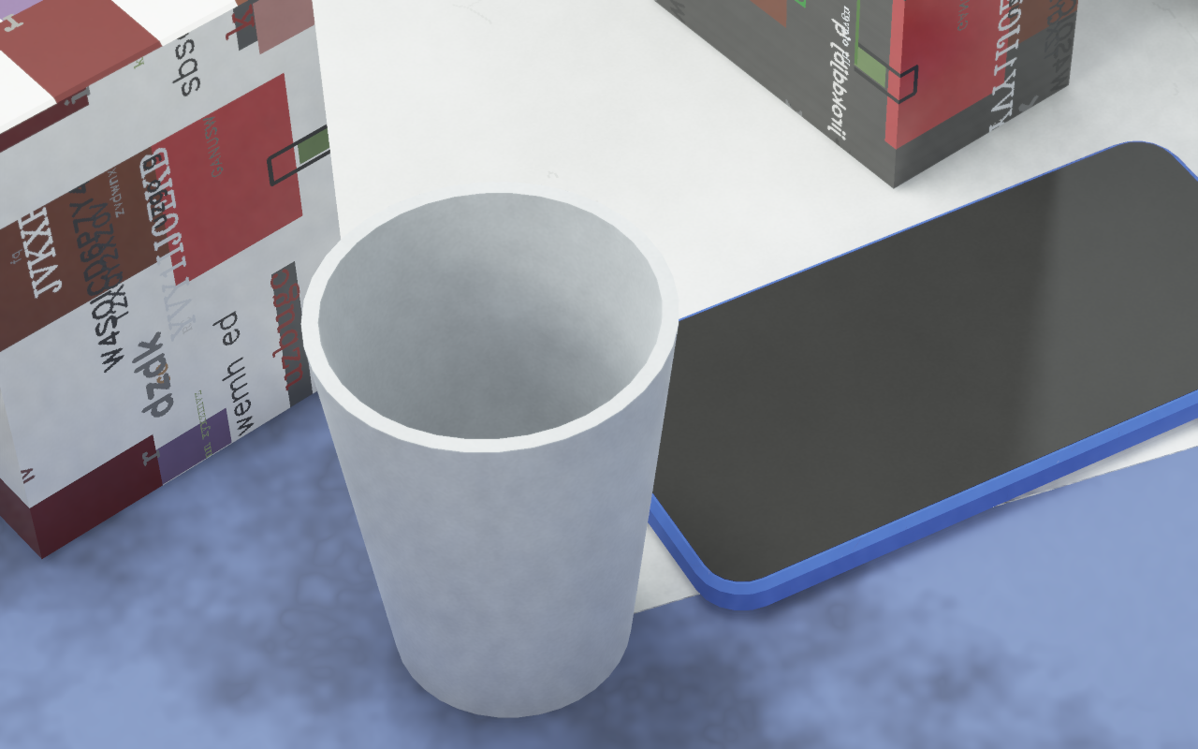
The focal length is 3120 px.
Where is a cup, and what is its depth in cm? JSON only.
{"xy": [498, 359], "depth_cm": 60.4}
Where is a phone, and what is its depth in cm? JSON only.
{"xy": [929, 375], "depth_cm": 65.4}
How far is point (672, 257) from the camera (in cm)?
69.2
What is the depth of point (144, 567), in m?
0.64
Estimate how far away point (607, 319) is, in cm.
58.7
